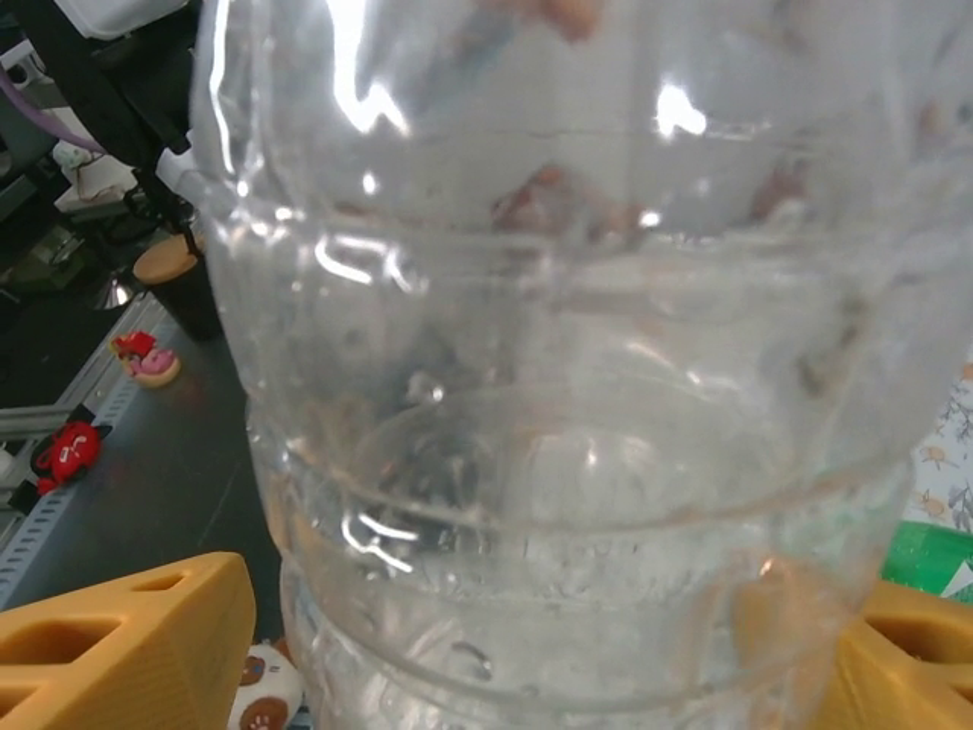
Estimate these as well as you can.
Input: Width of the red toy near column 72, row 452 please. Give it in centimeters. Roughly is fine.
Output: Something like 5 centimeters.
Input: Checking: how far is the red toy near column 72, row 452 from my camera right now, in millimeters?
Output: Its depth is about 655 millimeters.
